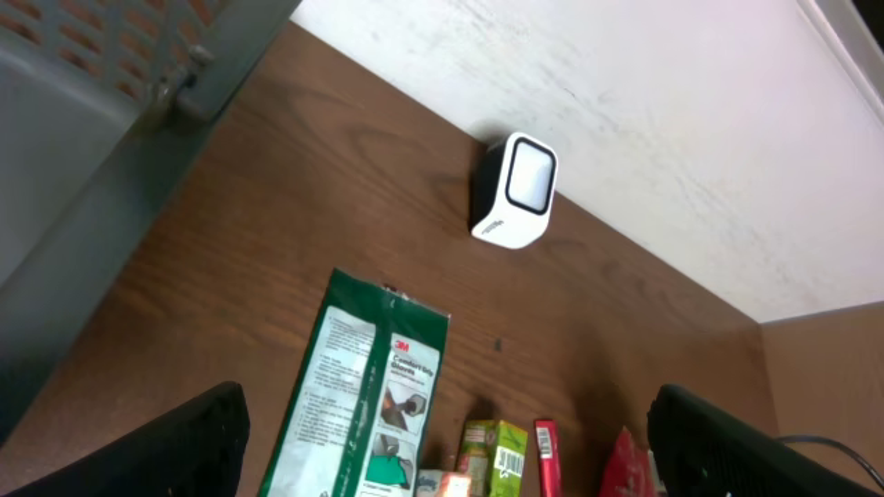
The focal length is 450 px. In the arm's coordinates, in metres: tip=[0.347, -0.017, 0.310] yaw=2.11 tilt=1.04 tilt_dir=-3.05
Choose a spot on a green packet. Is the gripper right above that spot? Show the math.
Green packet: at (354, 425)
Where the gripper would land: (187, 437)
Gap right in the image: about 0.126 m
Gap up in the image: about 0.013 m
Image right, in the arm's axes = (cos(yaw), sin(yaw)) = (cos(2.11), sin(2.11)) = (-0.513, 0.858)
Image up, in the arm's axes = (-sin(yaw), cos(yaw)) = (-0.858, -0.513)
Move = gap right * image right + gap up * image up = 0.126 * (-0.513, 0.858) + 0.013 * (-0.858, -0.513) = (-0.076, 0.101) m
Target = tip + move = (0.347, -0.017) + (-0.076, 0.101) = (0.271, 0.084) m
Distance to move = sqrt((-0.076)^2 + 0.101^2) = 0.126 m
Lined up (within 0.02 m)? 0.126 >= 0.02, so no
